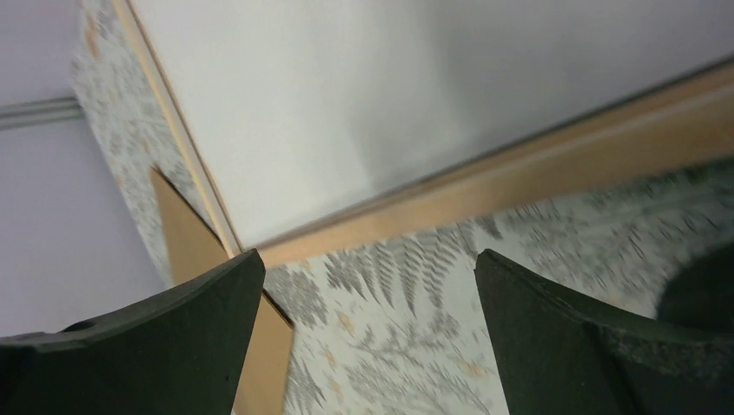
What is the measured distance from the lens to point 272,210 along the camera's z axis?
1.015ft

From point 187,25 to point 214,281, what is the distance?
0.280 m

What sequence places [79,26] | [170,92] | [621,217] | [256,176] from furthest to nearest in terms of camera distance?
[79,26], [170,92], [256,176], [621,217]

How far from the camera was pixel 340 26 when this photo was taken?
0.191 m

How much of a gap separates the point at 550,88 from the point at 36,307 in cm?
84.4

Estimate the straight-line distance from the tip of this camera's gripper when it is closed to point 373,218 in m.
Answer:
0.047

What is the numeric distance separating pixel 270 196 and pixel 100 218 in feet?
1.991

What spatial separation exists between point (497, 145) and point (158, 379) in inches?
5.47

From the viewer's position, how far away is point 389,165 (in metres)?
0.201

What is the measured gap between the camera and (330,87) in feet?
0.695

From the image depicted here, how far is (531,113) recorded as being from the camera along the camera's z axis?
14.1 cm

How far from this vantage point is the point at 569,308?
8.5 centimetres

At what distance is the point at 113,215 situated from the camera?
73.2 centimetres

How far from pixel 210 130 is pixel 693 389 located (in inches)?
14.13

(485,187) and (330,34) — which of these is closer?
(485,187)

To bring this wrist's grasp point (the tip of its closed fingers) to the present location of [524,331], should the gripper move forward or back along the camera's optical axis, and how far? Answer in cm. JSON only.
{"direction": "back", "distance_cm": 4.7}

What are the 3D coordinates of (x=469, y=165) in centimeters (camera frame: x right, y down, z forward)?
(4.4, -2.1, 16.7)

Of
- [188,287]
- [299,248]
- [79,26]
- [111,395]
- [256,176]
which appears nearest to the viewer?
[111,395]

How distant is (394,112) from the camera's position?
0.612 feet

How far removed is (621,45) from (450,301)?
13.9 centimetres

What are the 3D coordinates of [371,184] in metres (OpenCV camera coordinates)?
(0.001, -0.016, 0.216)

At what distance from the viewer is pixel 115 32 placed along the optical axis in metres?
0.423

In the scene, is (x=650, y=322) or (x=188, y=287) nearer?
(x=650, y=322)

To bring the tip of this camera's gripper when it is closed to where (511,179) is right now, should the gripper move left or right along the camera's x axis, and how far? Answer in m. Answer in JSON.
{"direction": "right", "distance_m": 0.051}

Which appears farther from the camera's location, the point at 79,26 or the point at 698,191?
the point at 79,26

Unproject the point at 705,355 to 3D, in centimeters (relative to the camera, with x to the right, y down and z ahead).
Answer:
(4.2, 1.8, 4.7)

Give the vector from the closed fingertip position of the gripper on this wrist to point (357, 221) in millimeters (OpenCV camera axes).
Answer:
(-6, -13, 56)
